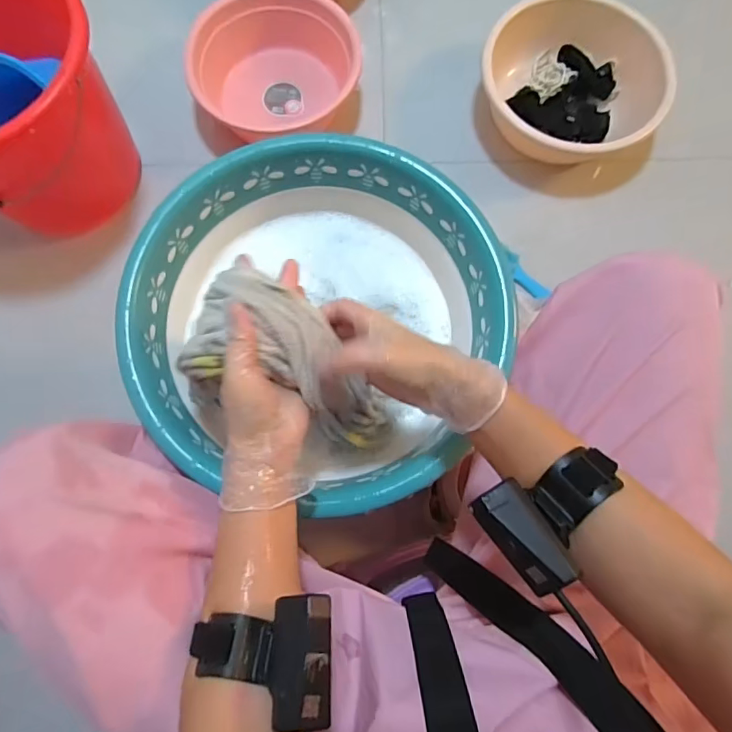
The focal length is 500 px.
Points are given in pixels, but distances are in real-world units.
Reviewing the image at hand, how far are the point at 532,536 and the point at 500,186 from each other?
76.3 cm

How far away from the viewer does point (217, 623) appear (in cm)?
31.9

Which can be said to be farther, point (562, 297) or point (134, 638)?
point (562, 297)

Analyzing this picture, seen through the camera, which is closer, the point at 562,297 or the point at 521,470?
the point at 521,470

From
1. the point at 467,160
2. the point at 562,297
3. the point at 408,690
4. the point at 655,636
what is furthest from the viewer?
the point at 467,160

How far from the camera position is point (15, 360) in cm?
83.7

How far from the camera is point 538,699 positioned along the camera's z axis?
33.1cm

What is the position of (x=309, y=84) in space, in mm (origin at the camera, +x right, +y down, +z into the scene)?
(-110, -544, 951)

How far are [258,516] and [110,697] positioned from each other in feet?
0.449

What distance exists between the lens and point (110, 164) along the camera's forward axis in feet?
2.795

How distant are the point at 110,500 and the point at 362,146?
0.395 meters

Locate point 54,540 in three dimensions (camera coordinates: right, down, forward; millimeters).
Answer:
(-194, 108, 304)

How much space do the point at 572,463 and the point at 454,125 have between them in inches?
30.89

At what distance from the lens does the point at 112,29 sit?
1101mm

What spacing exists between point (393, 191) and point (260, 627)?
0.424m

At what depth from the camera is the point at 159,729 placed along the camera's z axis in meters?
0.315

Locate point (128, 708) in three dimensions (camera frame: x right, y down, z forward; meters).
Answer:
(-0.149, 0.214, 0.308)

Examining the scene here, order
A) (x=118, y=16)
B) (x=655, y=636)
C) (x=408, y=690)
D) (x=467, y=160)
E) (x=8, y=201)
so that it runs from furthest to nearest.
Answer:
(x=118, y=16) → (x=467, y=160) → (x=8, y=201) → (x=408, y=690) → (x=655, y=636)

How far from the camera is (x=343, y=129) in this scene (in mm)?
1003

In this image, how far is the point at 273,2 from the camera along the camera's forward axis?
86.4cm

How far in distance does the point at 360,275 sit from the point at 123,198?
0.591 meters

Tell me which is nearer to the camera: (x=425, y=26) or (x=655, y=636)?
(x=655, y=636)

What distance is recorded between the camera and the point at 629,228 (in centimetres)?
80.4
